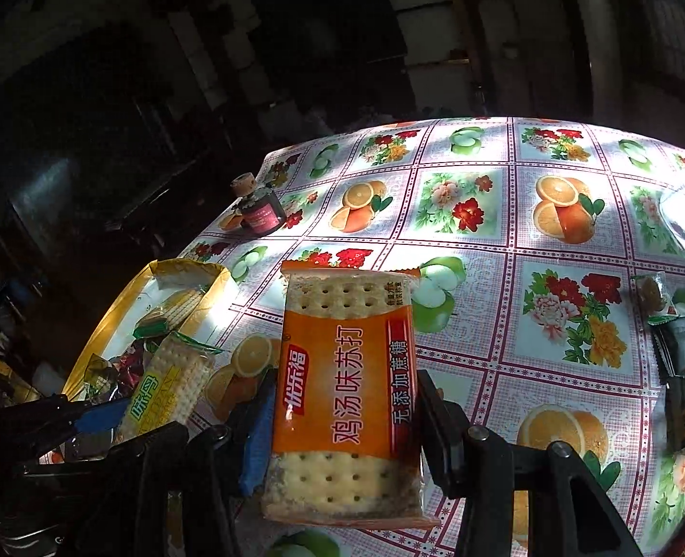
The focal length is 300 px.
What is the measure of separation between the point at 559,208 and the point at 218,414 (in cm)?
36.4

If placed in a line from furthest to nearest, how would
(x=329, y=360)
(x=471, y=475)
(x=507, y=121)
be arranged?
(x=507, y=121) → (x=329, y=360) → (x=471, y=475)

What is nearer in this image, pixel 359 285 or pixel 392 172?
pixel 359 285

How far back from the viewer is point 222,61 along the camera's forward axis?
214.5 centimetres

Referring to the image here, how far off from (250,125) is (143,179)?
1.288m

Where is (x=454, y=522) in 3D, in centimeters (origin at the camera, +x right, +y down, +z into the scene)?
(6.0, 13.0, 11.0)

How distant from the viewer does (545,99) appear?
1334mm

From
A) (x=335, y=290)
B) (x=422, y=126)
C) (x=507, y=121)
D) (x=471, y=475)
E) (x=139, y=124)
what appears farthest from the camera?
(x=139, y=124)

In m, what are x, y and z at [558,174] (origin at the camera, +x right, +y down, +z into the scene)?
(0.234, -0.119, 0.245)

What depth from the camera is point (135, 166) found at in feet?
7.955

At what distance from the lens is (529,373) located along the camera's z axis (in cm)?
15.7

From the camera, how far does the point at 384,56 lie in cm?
172.2

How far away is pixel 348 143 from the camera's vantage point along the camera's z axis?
473mm

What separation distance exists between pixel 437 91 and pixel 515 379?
90.61 inches

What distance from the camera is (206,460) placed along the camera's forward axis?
2.35 inches

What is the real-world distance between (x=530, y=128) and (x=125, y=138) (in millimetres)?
3476

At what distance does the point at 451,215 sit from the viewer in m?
0.292

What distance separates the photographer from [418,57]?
5.526 ft

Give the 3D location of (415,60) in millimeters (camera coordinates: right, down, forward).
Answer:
(525, -1627, 1709)

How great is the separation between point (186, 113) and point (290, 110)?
137.2cm

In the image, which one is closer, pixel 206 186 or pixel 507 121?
pixel 507 121

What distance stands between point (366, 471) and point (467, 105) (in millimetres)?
2351

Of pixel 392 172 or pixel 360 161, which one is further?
pixel 360 161
